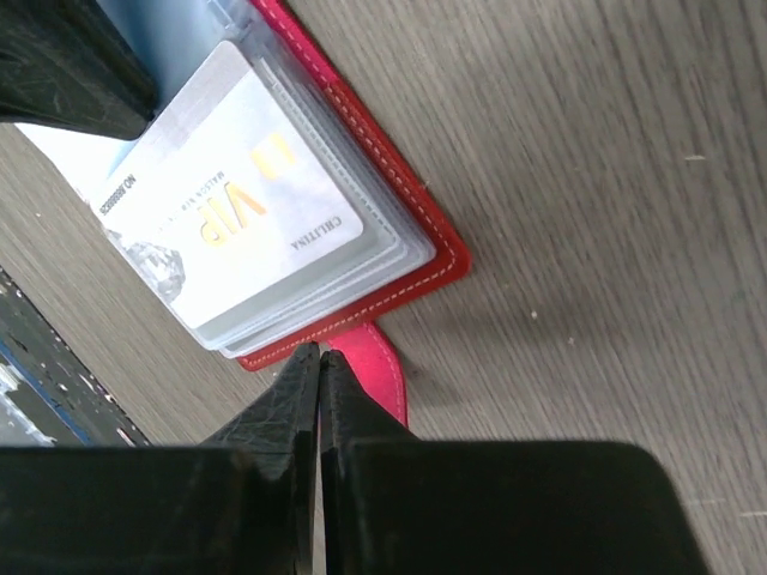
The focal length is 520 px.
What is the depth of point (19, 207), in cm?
21.2
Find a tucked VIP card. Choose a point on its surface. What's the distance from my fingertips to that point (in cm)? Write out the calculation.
Where the fingertips would meet: at (318, 357), depth ≈ 14.9 cm
Tucked VIP card: at (224, 209), depth ≈ 14.2 cm
Ahead = object depth - fingertip depth = 14.2 - 14.9 = -0.7 cm
Right of the fingertips ≈ -2.6 cm
Down from the fingertips ≈ -4.1 cm
Straight-line distance = sqrt(ahead^2 + right^2 + down^2) = sqrt((-0.7)^2 + (-2.6)^2 + (-4.1)^2) = 4.9 cm
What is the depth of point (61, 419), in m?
0.317
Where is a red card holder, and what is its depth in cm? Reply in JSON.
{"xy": [446, 268], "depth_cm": 13.7}
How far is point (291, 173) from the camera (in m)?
0.125
